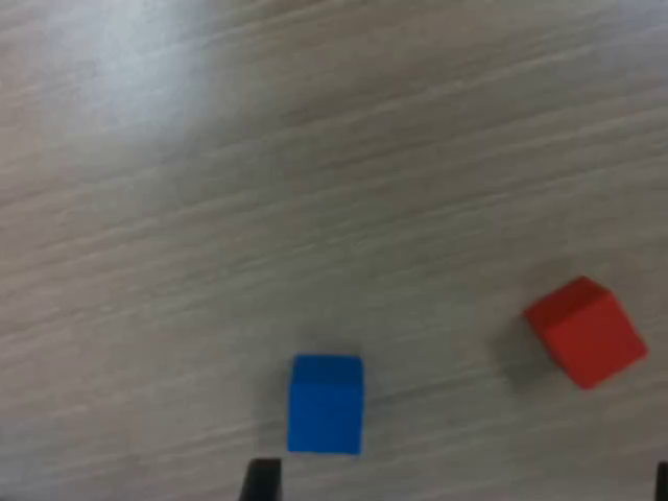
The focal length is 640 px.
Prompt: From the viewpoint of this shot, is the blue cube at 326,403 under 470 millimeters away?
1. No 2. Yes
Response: 2

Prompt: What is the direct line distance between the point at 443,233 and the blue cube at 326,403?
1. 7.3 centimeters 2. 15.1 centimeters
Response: 1

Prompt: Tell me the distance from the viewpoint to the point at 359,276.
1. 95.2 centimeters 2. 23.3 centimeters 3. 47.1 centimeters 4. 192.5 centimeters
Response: 2

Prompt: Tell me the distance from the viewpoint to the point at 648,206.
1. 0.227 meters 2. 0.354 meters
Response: 1

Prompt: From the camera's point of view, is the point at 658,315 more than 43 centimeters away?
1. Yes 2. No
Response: 2

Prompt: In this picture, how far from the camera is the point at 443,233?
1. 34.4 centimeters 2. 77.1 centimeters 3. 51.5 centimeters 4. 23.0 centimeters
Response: 4

